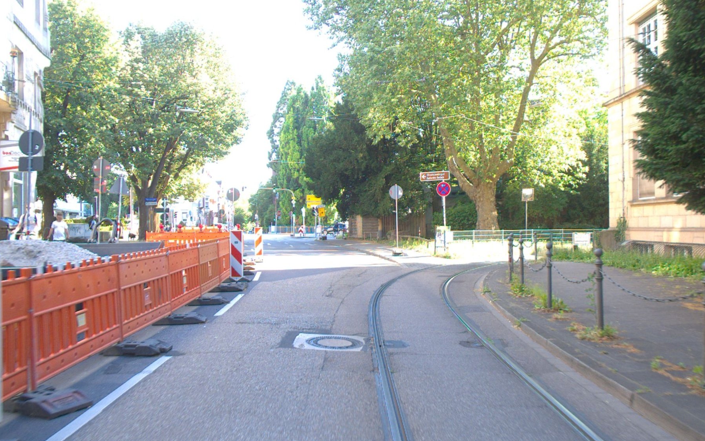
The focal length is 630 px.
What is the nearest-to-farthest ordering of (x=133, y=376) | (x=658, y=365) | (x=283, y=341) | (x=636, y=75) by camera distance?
(x=658, y=365)
(x=133, y=376)
(x=283, y=341)
(x=636, y=75)

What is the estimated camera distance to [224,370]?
265 inches

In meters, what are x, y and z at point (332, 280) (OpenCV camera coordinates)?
(-0.54, 1.53, 17.04)

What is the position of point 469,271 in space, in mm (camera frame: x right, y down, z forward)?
(3672, 1537, 19898)

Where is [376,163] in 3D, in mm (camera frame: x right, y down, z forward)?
(1734, -3826, 44795)

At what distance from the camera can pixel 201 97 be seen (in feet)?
145

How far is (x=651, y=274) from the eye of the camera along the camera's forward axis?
1584 centimetres

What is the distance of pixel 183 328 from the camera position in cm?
944

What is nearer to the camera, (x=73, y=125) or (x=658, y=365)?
(x=658, y=365)

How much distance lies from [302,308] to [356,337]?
9.83ft

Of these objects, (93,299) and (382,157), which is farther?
(382,157)

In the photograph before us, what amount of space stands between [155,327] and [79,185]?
30.3m

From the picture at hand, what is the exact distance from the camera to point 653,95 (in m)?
10.1

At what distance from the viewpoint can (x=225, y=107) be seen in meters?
44.9

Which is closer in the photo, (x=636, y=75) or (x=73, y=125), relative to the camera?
(x=636, y=75)

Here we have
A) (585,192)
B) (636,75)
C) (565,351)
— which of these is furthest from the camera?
(585,192)

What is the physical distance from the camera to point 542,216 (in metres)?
41.0

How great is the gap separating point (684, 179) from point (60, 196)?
118 ft

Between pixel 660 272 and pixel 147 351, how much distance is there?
13.2 m

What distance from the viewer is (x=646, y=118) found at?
34.2 feet

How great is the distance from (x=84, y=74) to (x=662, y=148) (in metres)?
33.6

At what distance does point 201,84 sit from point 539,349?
38.8 meters

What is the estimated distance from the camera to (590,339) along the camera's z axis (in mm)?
7707
